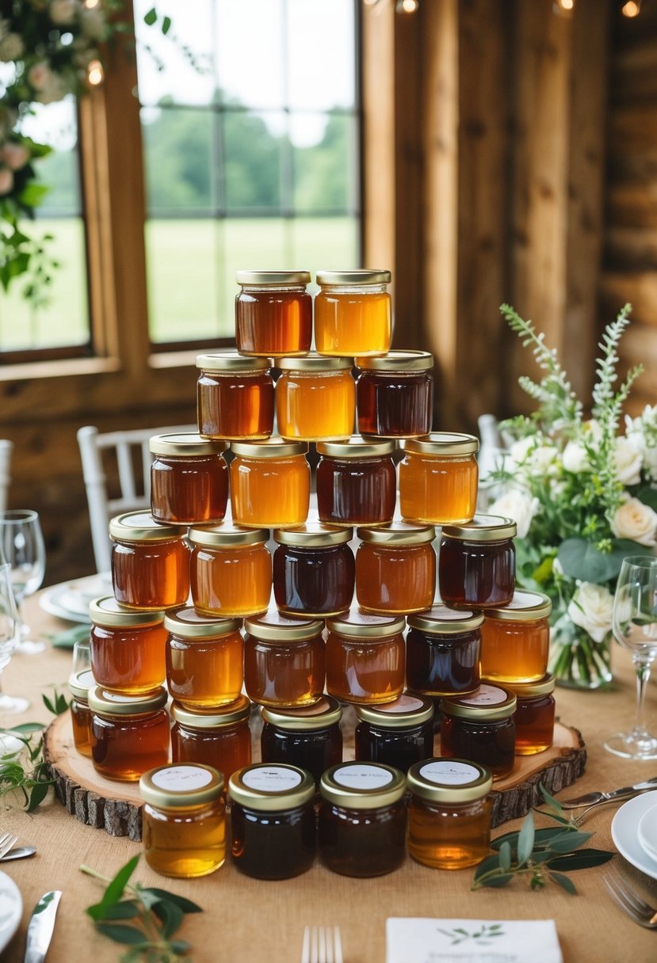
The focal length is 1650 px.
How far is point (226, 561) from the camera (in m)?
1.19
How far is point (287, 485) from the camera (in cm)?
121.0
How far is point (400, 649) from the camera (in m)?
1.18
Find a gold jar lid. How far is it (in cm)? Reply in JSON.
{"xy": [271, 787], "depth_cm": 109.4}
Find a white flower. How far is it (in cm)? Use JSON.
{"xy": [593, 610], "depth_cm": 135.4}
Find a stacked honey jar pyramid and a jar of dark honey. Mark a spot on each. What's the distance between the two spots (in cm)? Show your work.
Stacked honey jar pyramid: at (317, 607), depth ≈ 118.9 cm
Jar of dark honey: at (273, 820), depth ≈ 109.0 cm
Offset across the image ≈ 13.6 cm
Depth offset = 118.9 - 109.0 = 9.9 cm
Distance = √(offset across the image² + depth offset²) = √(13.6² + 9.9²) = 16.8 cm
